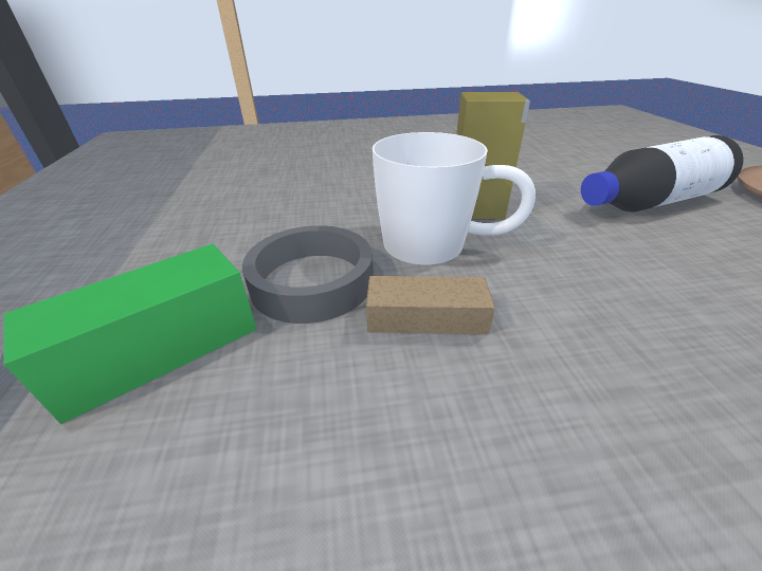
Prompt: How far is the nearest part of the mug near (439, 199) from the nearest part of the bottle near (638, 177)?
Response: Approximately 9.9 centimeters

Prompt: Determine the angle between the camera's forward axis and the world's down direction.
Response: Approximately 53°

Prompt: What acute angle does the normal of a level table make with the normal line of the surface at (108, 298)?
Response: Approximately 0°

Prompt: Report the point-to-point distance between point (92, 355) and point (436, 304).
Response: Approximately 18.4 centimeters

